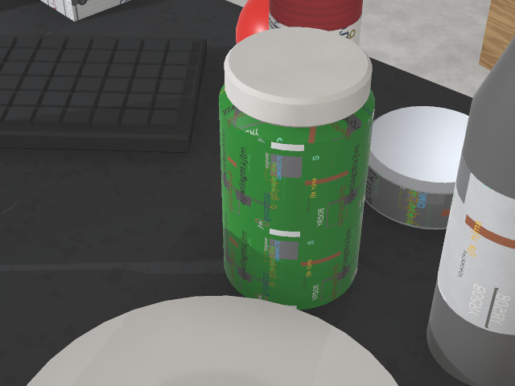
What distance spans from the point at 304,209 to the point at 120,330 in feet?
0.358

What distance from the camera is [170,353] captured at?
0.403 m

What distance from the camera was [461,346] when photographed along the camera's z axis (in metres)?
0.389

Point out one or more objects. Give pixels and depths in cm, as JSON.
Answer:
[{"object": "jar", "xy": [294, 164], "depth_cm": 36.9}]

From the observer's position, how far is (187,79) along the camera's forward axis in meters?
0.587

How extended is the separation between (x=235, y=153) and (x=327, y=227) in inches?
2.27

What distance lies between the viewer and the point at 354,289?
0.449m

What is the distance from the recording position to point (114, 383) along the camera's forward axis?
15.33 inches

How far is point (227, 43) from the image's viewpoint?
0.654 meters

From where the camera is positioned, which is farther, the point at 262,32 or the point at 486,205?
the point at 262,32

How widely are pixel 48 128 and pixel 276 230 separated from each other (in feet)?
0.696

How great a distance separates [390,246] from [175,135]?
0.157 m

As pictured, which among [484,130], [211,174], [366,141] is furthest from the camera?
[211,174]

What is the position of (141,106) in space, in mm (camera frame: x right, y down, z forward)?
(-77, -57, 554)

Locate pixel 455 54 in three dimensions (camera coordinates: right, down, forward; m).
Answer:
(0.439, -0.309, 1.861)

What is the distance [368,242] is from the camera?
47.7 centimetres

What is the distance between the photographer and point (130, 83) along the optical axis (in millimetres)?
582

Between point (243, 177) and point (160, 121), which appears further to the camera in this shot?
point (160, 121)
